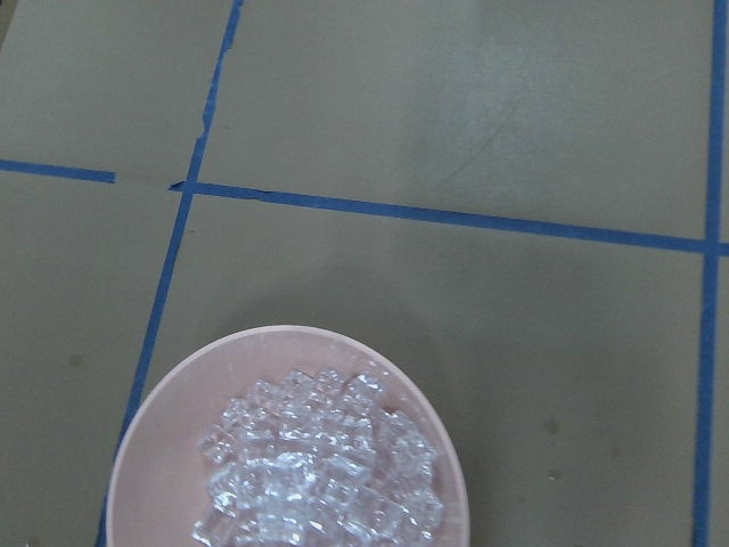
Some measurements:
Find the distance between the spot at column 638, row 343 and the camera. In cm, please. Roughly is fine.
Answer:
Approximately 37 centimeters.
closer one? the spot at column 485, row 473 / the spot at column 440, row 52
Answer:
It's the spot at column 485, row 473.
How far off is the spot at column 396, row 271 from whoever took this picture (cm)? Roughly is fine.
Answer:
The spot at column 396, row 271 sits about 40 centimeters away.
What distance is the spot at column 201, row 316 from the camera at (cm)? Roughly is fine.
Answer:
The camera is 42 centimeters from the spot at column 201, row 316.
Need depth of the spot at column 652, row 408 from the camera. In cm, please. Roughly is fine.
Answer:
36 centimeters.
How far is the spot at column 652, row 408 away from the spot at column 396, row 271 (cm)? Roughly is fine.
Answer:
I get 20 centimeters.
